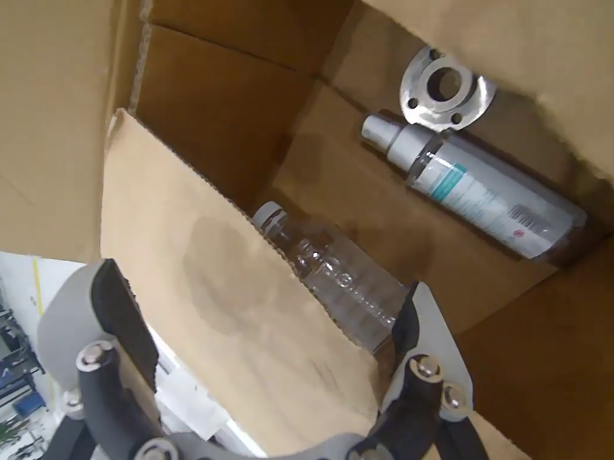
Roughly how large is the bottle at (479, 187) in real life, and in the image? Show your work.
Actual size ≈ 14.2 cm
Endpoints: (367, 117), (567, 242)
Size in pixels = √((567 − 367)² + (242 − 117)²) = 236 px
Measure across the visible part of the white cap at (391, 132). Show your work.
Actual size ≈ 4.2 cm
Endpoints: (369, 116), (420, 152)
Size in pixels = √((420 − 369)² + (152 − 116)²) = 62 px
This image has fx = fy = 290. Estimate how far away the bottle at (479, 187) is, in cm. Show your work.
Distance = focal length × actual size ÷ size in pixels = 290 × 14.2 ÷ 236 = 17.4 cm
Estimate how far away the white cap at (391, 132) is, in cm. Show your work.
Distance = focal length × actual size ÷ size in pixels = 290 × 4.2 ÷ 62 = 19.6 cm
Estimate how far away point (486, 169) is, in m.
0.16
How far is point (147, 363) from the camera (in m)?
0.10
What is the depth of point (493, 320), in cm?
20.5
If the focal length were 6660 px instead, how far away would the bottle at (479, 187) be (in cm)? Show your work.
Distance = focal length × actual size ÷ size in pixels = 6660 × 14.2 ÷ 236 = 400.7 cm
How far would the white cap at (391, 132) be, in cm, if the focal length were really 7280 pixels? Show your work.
Distance = focal length × actual size ÷ size in pixels = 7280 × 4.2 ÷ 62 = 493.2 cm
